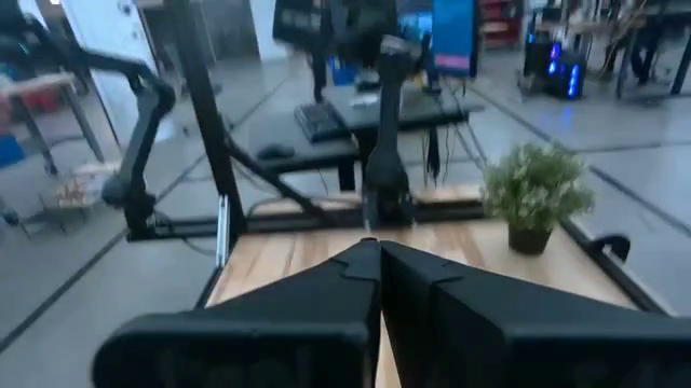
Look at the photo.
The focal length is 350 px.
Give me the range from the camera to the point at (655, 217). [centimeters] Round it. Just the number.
224
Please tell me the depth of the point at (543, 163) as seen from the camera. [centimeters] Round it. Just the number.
59
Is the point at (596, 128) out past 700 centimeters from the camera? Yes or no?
no
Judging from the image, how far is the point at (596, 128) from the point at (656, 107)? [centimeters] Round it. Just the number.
106
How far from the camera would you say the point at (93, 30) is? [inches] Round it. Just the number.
128
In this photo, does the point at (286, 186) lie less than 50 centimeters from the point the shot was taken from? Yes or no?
no
